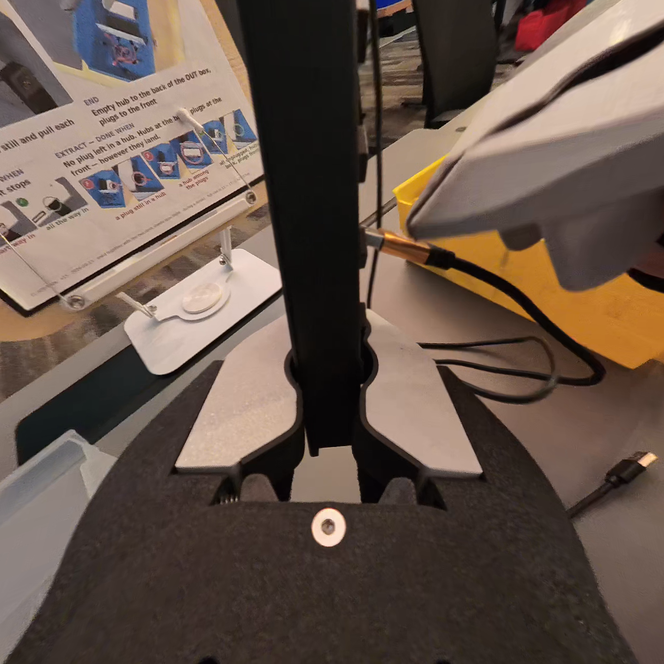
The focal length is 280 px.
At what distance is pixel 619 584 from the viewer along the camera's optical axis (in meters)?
0.176

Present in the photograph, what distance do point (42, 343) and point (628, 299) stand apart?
2438 mm

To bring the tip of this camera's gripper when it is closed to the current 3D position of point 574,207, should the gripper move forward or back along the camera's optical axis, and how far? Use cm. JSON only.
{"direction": "back", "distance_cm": 8.0}

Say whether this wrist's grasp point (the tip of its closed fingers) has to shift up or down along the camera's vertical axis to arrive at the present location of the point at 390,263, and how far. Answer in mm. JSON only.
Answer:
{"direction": "up", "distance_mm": 91}

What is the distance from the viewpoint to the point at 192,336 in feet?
1.262

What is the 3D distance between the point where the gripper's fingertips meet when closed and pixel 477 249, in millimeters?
224

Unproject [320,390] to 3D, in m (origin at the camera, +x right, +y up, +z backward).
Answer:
(-0.004, -0.019, -0.092)

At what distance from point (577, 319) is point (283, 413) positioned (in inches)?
11.65

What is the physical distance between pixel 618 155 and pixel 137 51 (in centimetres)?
35.5

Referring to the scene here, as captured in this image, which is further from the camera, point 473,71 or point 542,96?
point 473,71

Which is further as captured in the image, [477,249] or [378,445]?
[477,249]

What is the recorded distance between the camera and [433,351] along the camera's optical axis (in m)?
0.303

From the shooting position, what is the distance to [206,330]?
0.387 metres

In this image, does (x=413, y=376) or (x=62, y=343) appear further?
(x=62, y=343)

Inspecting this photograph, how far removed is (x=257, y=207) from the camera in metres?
0.326

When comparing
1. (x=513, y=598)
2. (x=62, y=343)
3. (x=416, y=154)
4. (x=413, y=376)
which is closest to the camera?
(x=513, y=598)

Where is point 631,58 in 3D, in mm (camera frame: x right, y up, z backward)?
(75, 69, -70)

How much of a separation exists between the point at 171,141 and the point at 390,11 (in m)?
2.214

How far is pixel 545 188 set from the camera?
0.062 m

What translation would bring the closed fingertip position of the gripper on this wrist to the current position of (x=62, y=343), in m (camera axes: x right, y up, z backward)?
(-1.577, -0.074, -1.487)

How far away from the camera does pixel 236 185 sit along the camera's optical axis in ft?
0.983

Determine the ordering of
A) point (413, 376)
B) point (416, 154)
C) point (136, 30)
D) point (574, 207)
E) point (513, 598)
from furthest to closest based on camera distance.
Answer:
point (416, 154) > point (136, 30) > point (413, 376) > point (574, 207) > point (513, 598)

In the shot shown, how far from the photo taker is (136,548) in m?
0.049

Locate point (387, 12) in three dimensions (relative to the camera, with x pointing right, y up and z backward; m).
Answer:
(0.321, 1.846, -1.609)

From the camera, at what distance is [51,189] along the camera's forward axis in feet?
0.747

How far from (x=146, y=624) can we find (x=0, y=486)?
0.836 ft

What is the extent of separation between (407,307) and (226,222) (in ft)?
0.753
